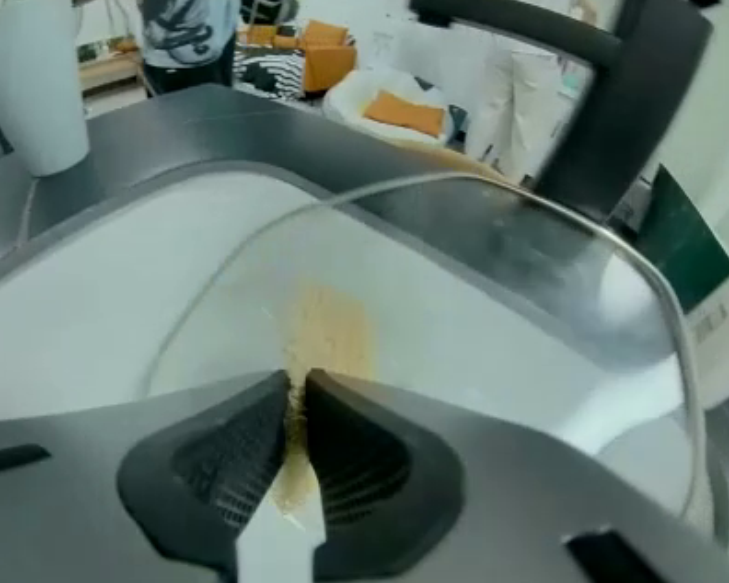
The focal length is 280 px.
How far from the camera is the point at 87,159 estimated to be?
5.17 inches

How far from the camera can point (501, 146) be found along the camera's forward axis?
160.3 cm

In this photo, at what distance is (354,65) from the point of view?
2152mm

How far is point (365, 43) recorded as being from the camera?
196.4cm

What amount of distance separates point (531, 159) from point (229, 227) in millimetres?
1957

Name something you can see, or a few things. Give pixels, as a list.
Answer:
- white rounded-rectangular basin (32, 306)
- pale blue cup (34, 85)

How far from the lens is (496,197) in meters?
0.198

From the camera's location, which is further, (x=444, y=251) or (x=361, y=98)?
(x=361, y=98)

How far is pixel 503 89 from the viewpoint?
51.08 inches

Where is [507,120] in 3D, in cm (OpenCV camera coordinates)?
(92.9, -100.1, 145.2)

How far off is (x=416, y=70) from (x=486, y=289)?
2526mm

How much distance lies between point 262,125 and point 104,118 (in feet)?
0.607

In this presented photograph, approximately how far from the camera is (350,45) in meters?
2.028

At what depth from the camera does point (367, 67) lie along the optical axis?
1862mm

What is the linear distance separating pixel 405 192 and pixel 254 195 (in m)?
0.102

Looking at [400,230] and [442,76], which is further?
[442,76]

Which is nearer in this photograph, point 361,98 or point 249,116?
point 249,116

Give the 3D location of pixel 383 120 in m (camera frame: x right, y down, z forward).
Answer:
(0.172, -1.172, 1.698)
